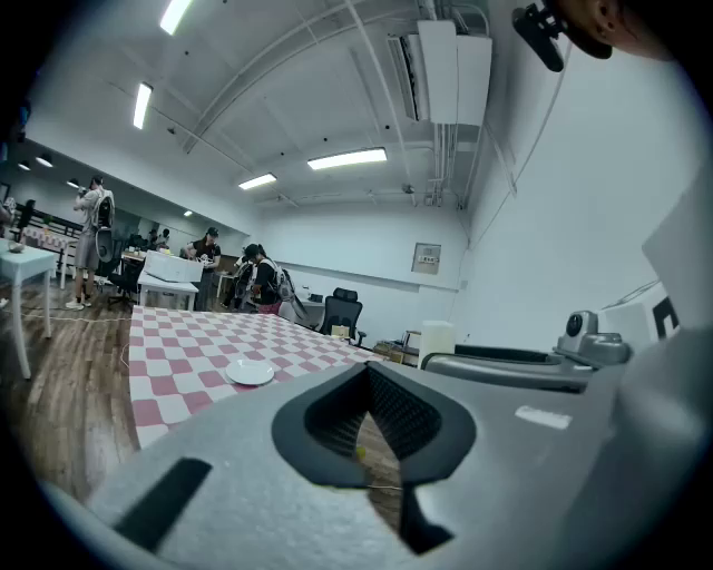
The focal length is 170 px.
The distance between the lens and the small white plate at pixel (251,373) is 1.5 ft.
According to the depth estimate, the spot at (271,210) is 15.2 ft from the camera.
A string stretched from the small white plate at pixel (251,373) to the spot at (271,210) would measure 17.9 ft.
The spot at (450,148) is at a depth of 5.7 ft.
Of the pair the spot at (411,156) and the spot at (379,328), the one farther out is the spot at (379,328).
